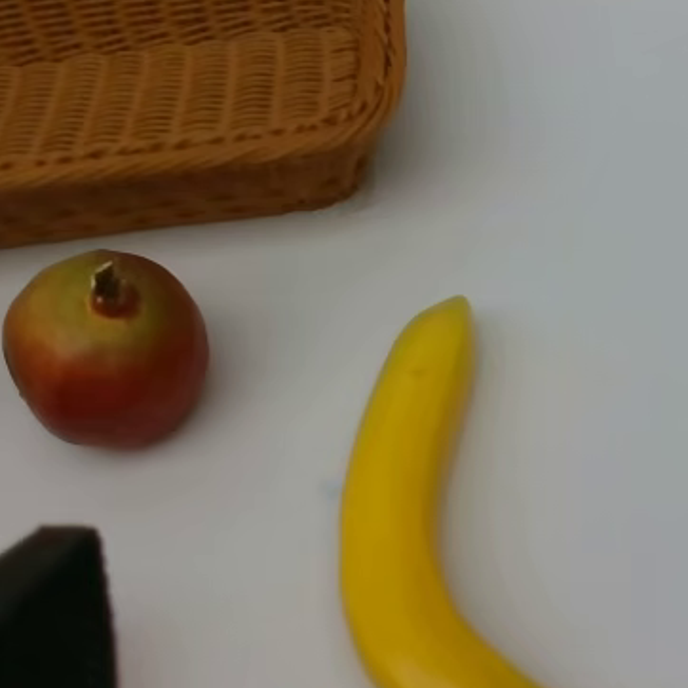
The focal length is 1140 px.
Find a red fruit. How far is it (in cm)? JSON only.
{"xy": [105, 346], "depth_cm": 41.1}
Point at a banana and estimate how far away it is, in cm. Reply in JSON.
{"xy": [453, 687], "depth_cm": 35.2}
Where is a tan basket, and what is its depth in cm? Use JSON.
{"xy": [198, 71], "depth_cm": 62.1}
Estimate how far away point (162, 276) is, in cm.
44.0
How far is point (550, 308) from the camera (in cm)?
48.2
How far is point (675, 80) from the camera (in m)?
0.57
